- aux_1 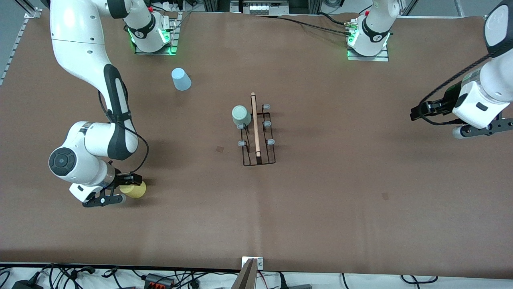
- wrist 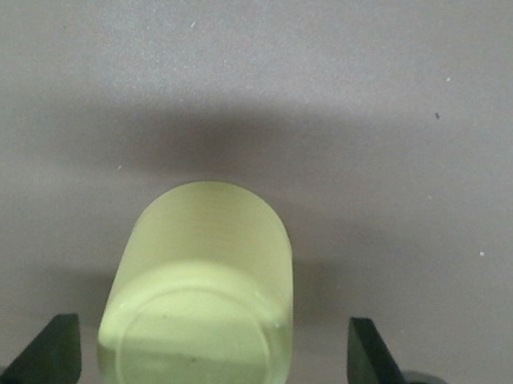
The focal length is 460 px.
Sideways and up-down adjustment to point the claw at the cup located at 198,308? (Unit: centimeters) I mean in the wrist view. The lateral and vertical move bringing the gripper in line with the cup located at 198,308 is 0.3 cm to the left and 2.4 cm up.
